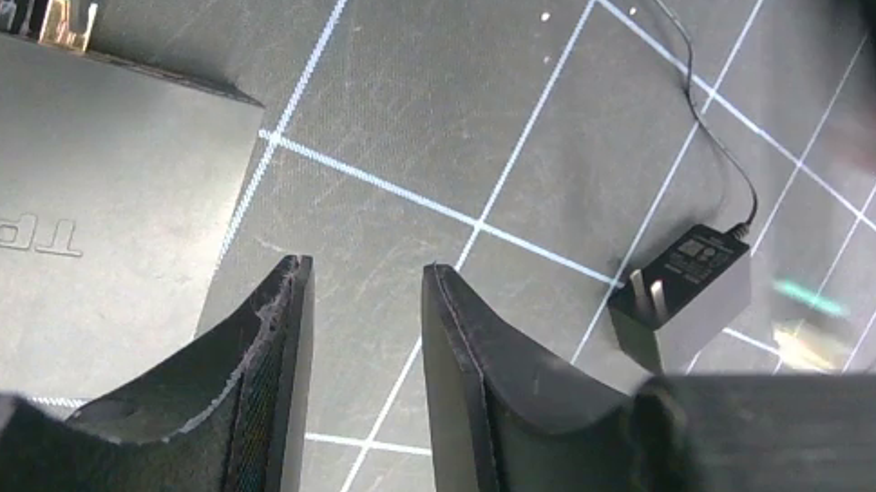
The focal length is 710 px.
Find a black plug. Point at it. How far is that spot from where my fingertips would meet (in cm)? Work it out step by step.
Where the fingertips would meet: at (365, 272), depth ≈ 14.9 cm
Black plug: at (676, 302), depth ≈ 35.3 cm
Ahead = object depth - fingertip depth = 35.3 - 14.9 = 20.4 cm
Right of the fingertips ≈ 15.0 cm
Down from the fingertips ≈ 4.1 cm
Total distance = √(ahead² + right² + down²) = √(20.4² + 15.0² + 4.1²) = 25.7 cm
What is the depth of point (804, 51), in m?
0.386
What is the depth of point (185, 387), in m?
0.080
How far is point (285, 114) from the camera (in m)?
0.242
